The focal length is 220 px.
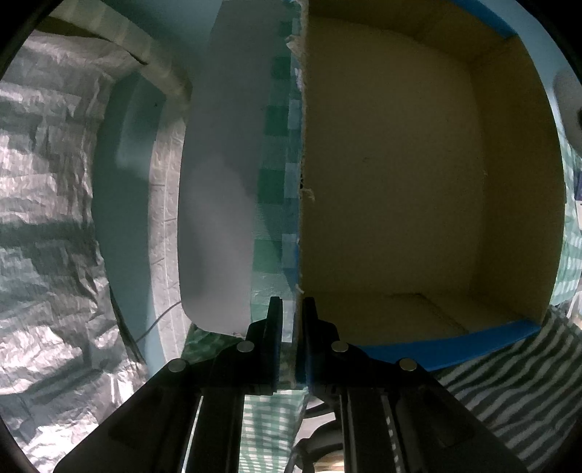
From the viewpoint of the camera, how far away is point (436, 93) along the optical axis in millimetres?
154

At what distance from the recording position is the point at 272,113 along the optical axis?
16.6 centimetres

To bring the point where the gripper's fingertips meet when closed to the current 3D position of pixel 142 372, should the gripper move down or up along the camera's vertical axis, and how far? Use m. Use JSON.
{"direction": "down", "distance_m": 0.130}

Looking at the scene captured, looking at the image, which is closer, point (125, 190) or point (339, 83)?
point (339, 83)

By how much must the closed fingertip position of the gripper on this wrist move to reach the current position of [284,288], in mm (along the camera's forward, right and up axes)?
(64, -4, -3)

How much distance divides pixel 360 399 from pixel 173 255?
659 millimetres

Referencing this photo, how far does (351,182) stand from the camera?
173mm

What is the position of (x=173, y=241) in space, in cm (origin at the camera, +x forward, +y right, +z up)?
(59.4, -33.8, 1.3)

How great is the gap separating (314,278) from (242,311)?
7.4 centimetres

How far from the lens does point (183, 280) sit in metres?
0.193

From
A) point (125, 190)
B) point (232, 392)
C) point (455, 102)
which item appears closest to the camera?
point (232, 392)

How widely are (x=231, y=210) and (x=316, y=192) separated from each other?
7.2cm

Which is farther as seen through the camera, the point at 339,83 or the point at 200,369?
the point at 339,83

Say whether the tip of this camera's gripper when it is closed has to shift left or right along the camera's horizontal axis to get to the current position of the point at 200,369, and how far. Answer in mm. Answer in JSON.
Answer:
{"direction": "left", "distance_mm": 32}

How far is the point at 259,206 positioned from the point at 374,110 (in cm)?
13.4

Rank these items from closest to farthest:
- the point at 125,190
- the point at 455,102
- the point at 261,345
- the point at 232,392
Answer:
the point at 232,392, the point at 261,345, the point at 455,102, the point at 125,190

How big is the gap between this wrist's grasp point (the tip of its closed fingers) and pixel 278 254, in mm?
64

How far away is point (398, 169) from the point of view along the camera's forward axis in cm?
17.0

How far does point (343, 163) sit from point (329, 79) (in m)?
0.083

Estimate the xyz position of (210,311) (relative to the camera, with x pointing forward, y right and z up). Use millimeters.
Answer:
(199, -75, -64)

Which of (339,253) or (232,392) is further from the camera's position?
(339,253)

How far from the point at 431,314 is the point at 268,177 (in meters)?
0.176

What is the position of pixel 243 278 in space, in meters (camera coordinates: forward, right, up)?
(0.193, -0.040, -0.029)

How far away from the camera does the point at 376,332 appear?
128 millimetres

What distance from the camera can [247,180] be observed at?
0.177 m

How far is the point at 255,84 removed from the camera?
160 millimetres

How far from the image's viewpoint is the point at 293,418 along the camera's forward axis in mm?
635
